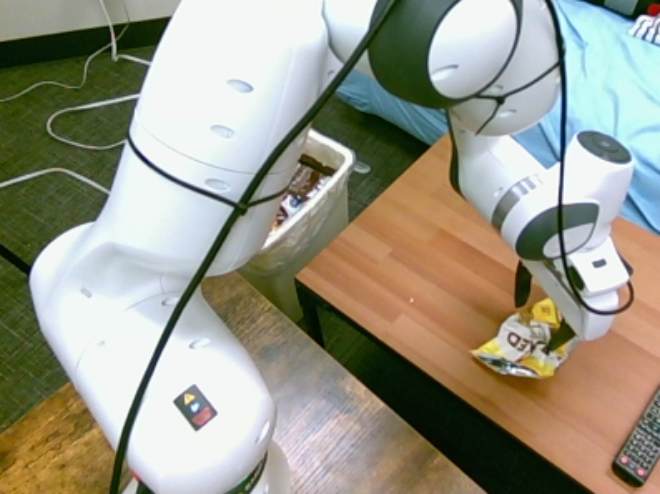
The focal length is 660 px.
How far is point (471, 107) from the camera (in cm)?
57.0
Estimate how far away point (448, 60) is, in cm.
38.8
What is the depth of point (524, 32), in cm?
50.0
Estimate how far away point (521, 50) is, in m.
0.509
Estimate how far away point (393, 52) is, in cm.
38.9
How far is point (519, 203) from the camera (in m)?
0.733
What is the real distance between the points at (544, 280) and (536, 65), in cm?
46.0
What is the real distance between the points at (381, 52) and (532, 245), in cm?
40.1
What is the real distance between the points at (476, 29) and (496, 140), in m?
0.406
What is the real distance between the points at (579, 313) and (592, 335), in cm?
3.1
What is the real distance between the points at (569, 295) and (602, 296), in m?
0.053
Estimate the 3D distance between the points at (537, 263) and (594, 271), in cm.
12.0
